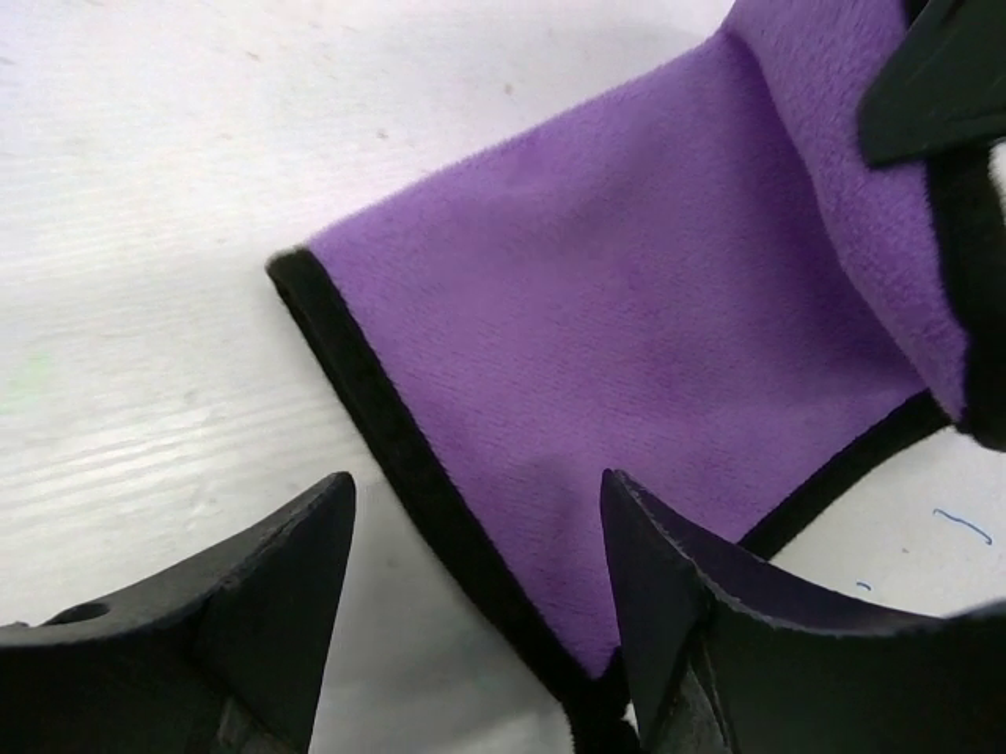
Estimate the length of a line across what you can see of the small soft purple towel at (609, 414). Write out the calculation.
Physical span ≈ 13.6 cm
Opposite edges: (417, 525), (960, 212)
Apparent span = sqrt((960 - 417)^2 + (525 - 212)^2) = 627 px
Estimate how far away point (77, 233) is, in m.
0.162
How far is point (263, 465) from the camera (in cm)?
16.1
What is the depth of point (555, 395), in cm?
17.3
